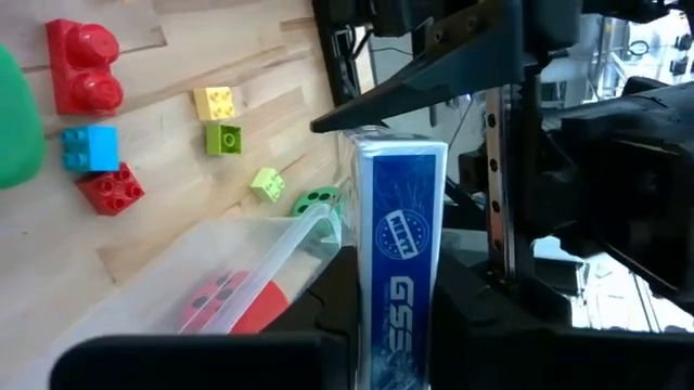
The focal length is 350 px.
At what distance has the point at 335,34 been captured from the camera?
0.560 m

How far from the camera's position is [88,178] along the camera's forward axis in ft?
0.867

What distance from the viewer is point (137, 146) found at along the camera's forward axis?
30.4 cm

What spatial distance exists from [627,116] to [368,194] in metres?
0.137

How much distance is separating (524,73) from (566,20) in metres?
0.021

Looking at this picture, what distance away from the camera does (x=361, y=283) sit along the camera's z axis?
0.075 m

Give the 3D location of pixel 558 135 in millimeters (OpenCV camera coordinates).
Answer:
(86, -26, 144)

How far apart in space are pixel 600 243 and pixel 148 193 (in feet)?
1.094

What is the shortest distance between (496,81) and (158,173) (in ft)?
0.993

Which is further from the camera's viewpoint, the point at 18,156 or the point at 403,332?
the point at 18,156

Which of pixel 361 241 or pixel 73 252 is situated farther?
pixel 73 252

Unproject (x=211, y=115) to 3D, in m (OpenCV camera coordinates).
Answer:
(-0.139, -0.084, 0.353)

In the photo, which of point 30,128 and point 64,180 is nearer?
point 30,128

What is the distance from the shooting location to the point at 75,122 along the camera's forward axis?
0.261 m

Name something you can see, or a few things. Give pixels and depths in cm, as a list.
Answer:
- blue tile [401,249]: 7.2 cm

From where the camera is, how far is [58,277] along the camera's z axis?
0.838 ft

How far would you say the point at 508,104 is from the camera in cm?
14.7

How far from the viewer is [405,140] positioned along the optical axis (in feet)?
0.226
